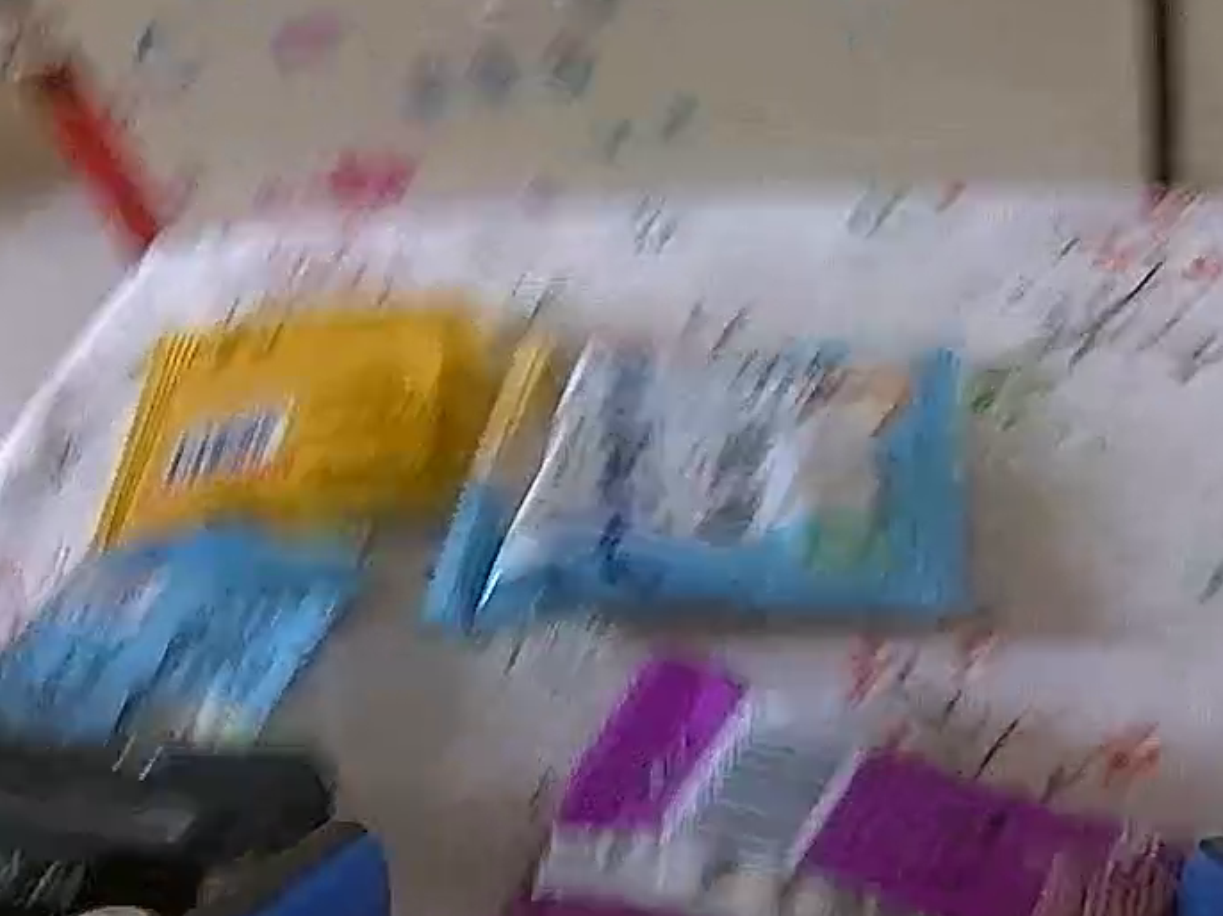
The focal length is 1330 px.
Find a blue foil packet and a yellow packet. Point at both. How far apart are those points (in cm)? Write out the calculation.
Blue foil packet: pixel (640, 483), depth: about 22.4 cm
Yellow packet: pixel (303, 419), depth: about 25.5 cm
Gap across the image: about 7.4 cm
Depth gap = 25.5 - 22.4 = 3.1 cm
Straight-line distance = sqrt(gap across the image^2 + depth gap^2) = sqrt(7.4^2 + 3.1^2) = 8.0 cm
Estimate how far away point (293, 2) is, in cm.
27.4
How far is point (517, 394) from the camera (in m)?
0.248
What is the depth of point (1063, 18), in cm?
24.4
